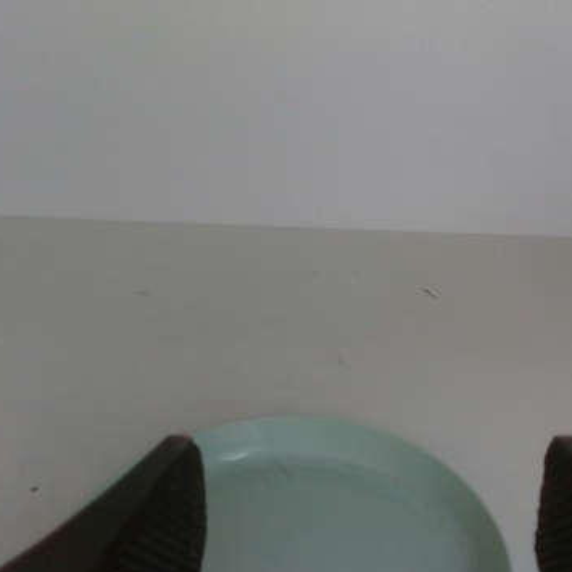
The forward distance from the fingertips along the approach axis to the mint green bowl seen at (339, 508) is 0.183m.
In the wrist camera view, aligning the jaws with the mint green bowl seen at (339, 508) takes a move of 0.005m left and 0.139m down.
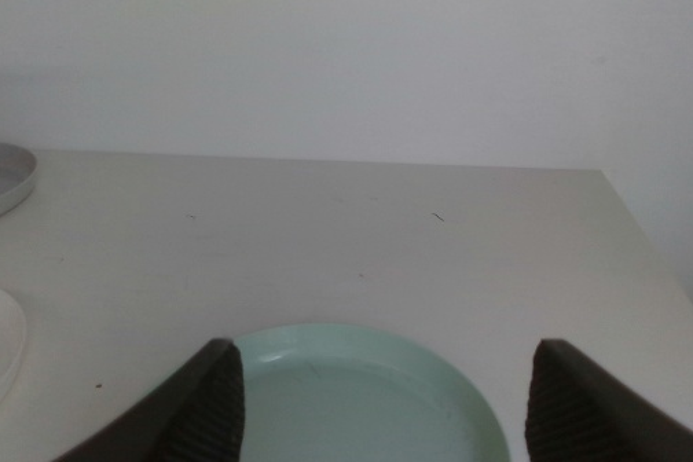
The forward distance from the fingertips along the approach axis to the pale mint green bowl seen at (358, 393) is 0.187m.
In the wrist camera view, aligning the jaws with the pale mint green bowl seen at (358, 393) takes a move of 0.005m left and 0.137m down.
